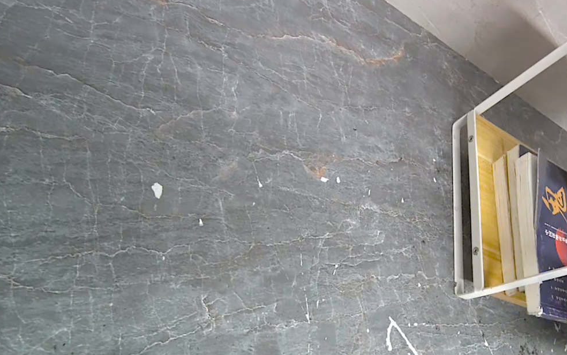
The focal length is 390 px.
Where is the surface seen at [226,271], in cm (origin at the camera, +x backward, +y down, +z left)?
(-27.9, 6.0, 3.5)

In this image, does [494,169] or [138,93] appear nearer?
[138,93]

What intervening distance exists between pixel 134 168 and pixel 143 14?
0.399 feet

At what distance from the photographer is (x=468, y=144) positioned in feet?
1.291

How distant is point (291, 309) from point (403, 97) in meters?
0.259

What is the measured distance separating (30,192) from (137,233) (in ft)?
0.186

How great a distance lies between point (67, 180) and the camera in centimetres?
27.1

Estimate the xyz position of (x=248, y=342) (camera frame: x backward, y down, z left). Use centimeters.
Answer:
(-26.4, 10.3, 2.0)

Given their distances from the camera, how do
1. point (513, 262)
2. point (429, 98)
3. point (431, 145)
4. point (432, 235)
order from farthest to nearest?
point (429, 98), point (431, 145), point (432, 235), point (513, 262)

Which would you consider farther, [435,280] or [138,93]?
[435,280]

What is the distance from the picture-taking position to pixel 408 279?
327mm

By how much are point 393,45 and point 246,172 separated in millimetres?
255

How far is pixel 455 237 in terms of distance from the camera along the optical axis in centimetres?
36.6

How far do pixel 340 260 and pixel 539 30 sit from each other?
426mm

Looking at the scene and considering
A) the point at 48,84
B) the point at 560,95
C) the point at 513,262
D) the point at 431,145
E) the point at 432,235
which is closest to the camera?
the point at 48,84

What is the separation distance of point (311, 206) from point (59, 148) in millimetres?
166

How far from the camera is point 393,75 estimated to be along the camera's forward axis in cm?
43.0

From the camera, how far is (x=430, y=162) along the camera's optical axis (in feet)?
1.305

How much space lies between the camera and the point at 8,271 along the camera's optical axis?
0.243 metres

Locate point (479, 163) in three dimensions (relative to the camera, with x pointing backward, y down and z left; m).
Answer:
(-0.373, -0.015, -0.206)

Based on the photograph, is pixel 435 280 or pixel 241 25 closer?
pixel 435 280

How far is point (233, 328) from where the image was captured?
0.867 feet

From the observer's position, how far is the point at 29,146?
0.272m
